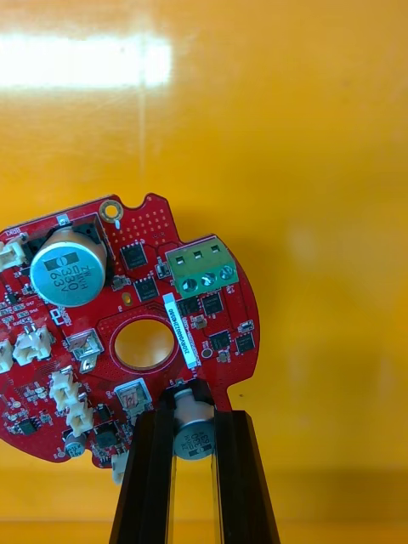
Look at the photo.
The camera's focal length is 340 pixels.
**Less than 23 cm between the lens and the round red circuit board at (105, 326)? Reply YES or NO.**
YES

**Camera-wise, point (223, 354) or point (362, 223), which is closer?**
point (223, 354)

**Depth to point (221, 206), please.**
12.6 cm

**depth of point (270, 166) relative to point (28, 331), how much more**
2.3 cm

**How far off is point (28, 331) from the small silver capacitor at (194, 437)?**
5.8 cm

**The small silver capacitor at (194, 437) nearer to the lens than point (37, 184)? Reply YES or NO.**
YES

